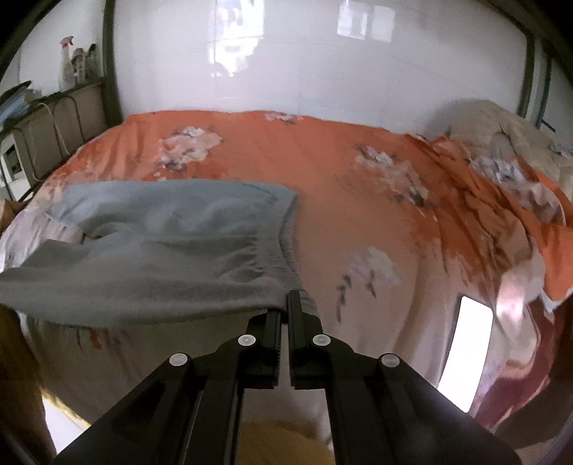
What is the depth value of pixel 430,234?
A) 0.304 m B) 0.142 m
A
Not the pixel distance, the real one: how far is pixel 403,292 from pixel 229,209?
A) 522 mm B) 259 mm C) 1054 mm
B
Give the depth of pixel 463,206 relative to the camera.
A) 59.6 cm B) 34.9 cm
B
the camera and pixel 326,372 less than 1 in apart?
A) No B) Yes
A
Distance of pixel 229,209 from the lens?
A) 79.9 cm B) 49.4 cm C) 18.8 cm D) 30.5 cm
D
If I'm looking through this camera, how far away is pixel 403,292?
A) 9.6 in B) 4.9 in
A
